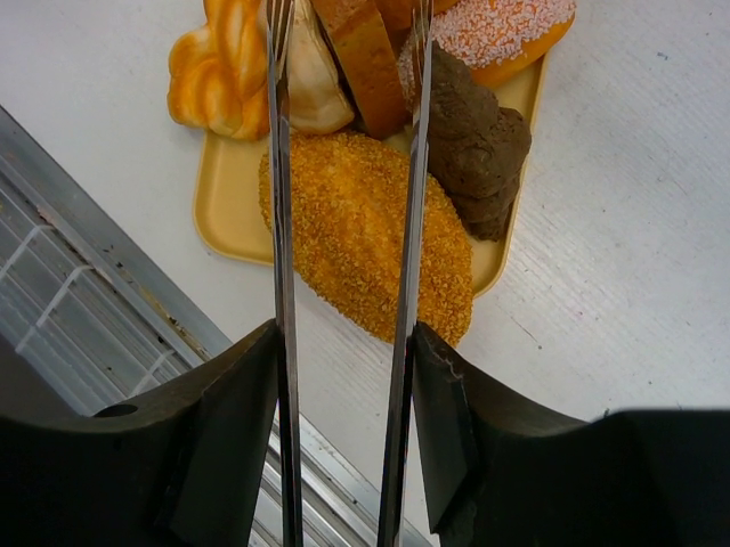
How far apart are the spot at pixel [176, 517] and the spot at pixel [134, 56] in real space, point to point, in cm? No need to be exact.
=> 37 centimetres.
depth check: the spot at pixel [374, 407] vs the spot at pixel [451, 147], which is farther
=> The spot at pixel [374, 407].
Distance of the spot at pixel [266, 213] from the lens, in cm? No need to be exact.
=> 28 centimetres.
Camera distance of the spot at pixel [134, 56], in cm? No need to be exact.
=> 34 centimetres.
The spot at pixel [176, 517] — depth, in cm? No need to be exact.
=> 7 centimetres.
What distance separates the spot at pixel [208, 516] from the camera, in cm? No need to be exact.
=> 8 centimetres.
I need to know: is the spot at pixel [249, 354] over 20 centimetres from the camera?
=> No.
